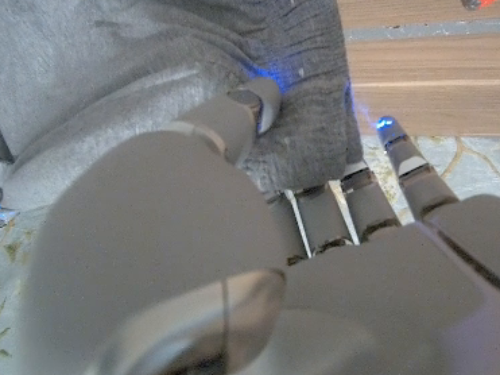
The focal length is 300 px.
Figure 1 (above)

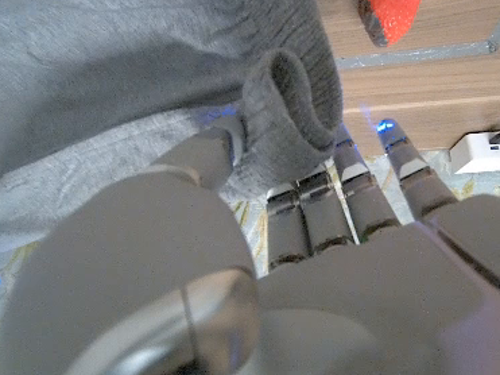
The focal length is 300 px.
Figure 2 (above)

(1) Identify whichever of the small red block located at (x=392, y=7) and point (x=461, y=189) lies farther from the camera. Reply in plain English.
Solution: Point (x=461, y=189), by depth.
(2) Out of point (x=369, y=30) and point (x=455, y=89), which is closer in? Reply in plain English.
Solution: The closer one is point (x=369, y=30).
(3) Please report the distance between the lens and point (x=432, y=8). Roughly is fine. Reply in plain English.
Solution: 24 cm.
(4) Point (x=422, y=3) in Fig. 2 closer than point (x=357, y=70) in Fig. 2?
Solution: yes
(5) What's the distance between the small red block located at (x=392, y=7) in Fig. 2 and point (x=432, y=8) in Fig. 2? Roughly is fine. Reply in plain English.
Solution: It's about 6 cm.
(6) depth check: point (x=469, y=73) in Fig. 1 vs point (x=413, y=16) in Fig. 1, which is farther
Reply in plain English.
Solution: Point (x=469, y=73) in Fig. 1, I'd say.
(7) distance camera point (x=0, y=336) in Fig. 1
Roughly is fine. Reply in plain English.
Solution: Estimated at 77 cm.
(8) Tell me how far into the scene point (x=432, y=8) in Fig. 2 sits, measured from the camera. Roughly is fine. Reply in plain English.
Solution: It's about 24 cm away.
